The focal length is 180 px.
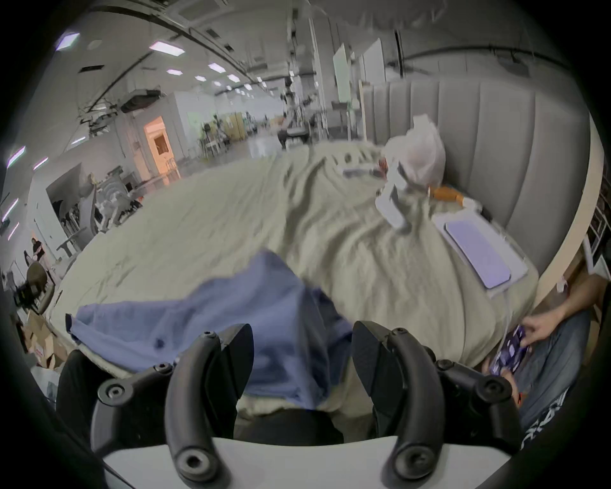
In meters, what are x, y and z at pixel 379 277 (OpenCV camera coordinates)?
(0.108, 0.048, 0.251)

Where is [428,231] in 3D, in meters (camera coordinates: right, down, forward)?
(0.246, -0.027, 0.310)

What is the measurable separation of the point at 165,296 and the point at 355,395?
13.50 inches

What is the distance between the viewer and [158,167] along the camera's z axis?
16.520ft

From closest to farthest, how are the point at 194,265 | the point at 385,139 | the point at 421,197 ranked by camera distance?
1. the point at 194,265
2. the point at 421,197
3. the point at 385,139

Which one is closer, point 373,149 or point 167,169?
point 373,149

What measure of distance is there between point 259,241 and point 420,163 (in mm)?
453

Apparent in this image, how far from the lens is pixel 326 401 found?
14.0 cm

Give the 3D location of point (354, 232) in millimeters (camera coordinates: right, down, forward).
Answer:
(92, -23, 335)

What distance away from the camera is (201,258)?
33.6 cm

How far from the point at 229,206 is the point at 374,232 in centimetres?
40.4

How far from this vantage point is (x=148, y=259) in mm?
359

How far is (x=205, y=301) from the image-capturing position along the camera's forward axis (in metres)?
0.24

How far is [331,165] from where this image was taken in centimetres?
63.7

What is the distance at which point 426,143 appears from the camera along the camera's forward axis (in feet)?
1.17

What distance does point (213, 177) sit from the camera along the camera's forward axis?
814 millimetres

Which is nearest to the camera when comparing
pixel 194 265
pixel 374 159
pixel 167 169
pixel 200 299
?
pixel 200 299

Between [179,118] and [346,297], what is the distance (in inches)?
306.26

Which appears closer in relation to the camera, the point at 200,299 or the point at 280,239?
the point at 200,299

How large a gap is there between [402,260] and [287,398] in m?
0.25

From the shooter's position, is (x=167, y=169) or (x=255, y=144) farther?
(x=167, y=169)

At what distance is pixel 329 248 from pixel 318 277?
0.215 feet

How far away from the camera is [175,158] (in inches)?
203.73
